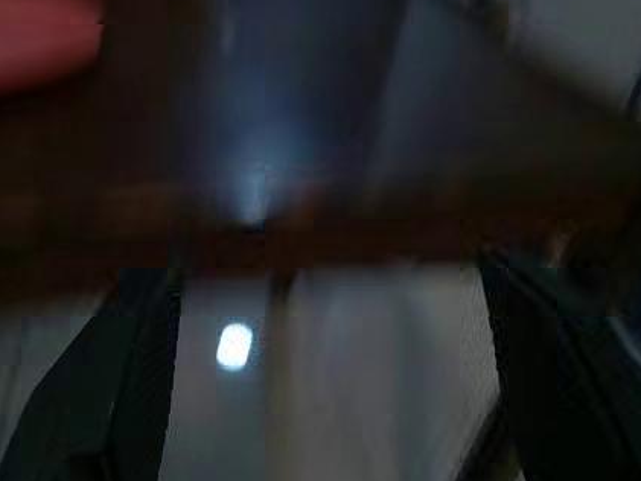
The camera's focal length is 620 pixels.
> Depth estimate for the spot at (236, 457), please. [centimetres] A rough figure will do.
Around 88 centimetres.
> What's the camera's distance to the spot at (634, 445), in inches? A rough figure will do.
About 3 inches.
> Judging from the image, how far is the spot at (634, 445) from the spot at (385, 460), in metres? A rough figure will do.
My estimate is 0.89 metres.
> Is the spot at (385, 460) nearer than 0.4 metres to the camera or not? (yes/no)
no
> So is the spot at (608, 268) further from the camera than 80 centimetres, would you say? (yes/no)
no
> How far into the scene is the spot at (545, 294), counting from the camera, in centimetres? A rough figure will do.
Its depth is about 9 centimetres.
